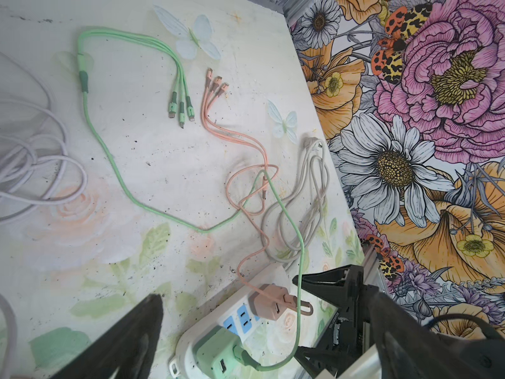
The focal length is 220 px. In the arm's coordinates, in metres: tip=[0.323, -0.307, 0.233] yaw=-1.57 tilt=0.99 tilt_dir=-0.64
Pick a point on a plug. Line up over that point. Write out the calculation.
Plug: pixel (216, 361)
Spot straight below the gripper: (141, 270)
Error right in the image ≈ 0.063 m
Error up in the image ≈ -0.082 m
Image right, in the arm's axes = (cos(yaw), sin(yaw)) = (cos(-1.57), sin(-1.57)) = (0.001, -1.000)
Image up, in the arm's axes = (-sin(yaw), cos(yaw)) = (1.000, 0.001)
Move = error right * image right + error up * image up = 0.063 * (0.001, -1.000) + (-0.082) * (1.000, 0.001) = (-0.082, -0.063) m
Target = tip + move = (0.323, -0.307) + (-0.082, -0.063) = (0.241, -0.370) m
Distance to move = sqrt((-0.082)^2 + (-0.063)^2) = 0.103 m
Lined up before the move (within 0.02 m)? 0.103 >= 0.02, so no
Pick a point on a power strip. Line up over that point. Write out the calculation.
Power strip: pixel (233, 314)
Spot straight below the gripper: (141, 270)
Error right in the image ≈ 0.115 m
Error up in the image ≈ -0.060 m
Image right, in the arm's axes = (cos(yaw), sin(yaw)) = (cos(-1.57), sin(-1.57)) = (0.001, -1.000)
Image up, in the arm's axes = (-sin(yaw), cos(yaw)) = (1.000, 0.001)
Move = error right * image right + error up * image up = 0.115 * (0.001, -1.000) + (-0.060) * (1.000, 0.001) = (-0.060, -0.115) m
Target = tip + move = (0.323, -0.307) + (-0.060, -0.115) = (0.263, -0.422) m
Distance to move = sqrt((-0.060)^2 + (-0.115)^2) = 0.130 m
Lined up before the move (within 0.02 m)? 0.130 >= 0.02, so no
